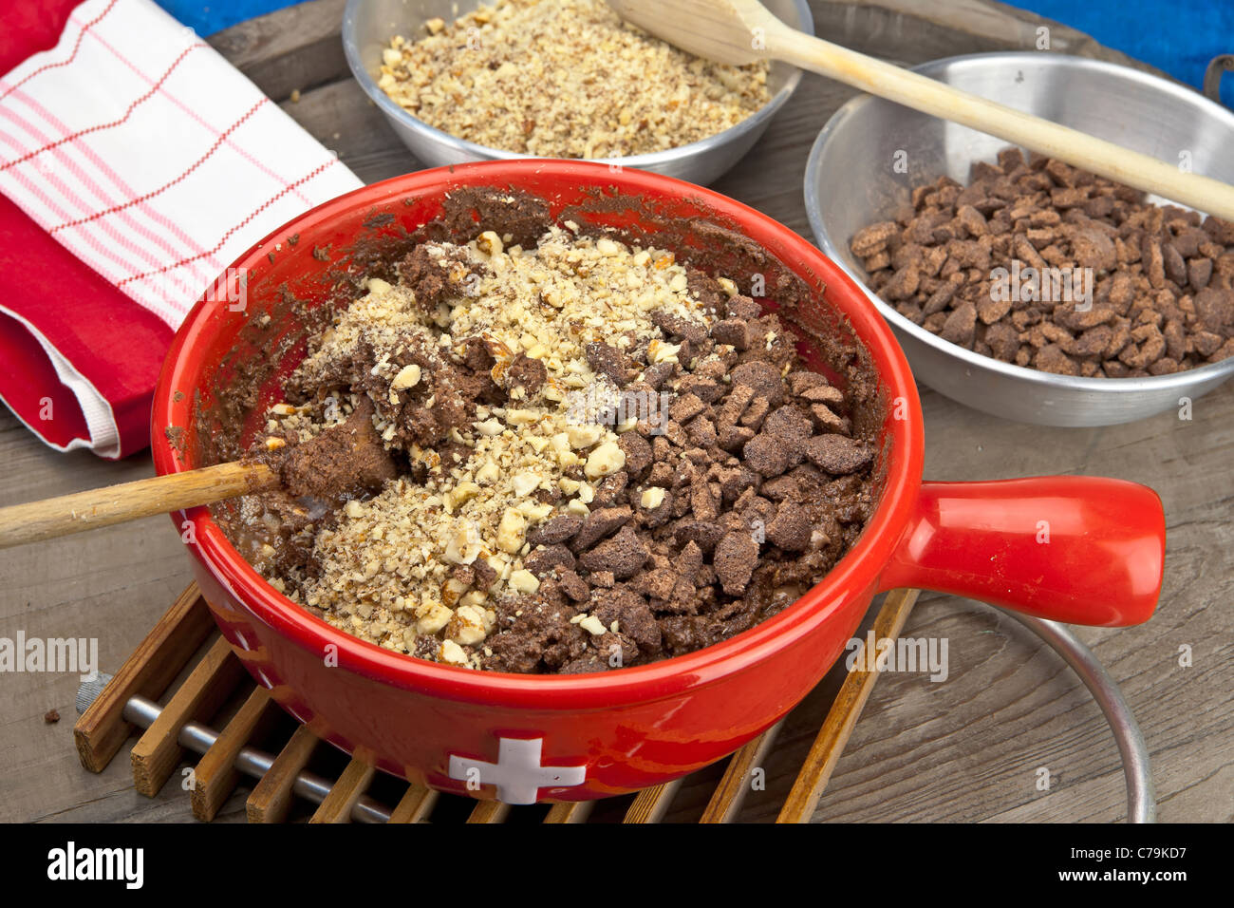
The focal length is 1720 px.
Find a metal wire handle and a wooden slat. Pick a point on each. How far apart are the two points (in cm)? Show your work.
Metal wire handle: pixel (1111, 710), depth ~ 54.2 cm
Wooden slat: pixel (843, 715), depth ~ 53.9 cm
Difference in the image plane ~ 8.5 cm
Depth difference = 54.2 - 53.9 = 0.3 cm
Distance = sqrt(difference in the image plane**2 + depth difference**2) = sqrt(8.5**2 + 0.3**2) = 8.5 cm
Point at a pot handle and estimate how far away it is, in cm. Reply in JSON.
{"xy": [1039, 547], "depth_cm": 49.3}
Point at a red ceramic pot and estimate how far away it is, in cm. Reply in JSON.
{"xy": [686, 687], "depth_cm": 45.1}
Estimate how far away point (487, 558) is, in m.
0.496
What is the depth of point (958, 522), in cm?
49.7
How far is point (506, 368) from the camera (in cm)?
53.3
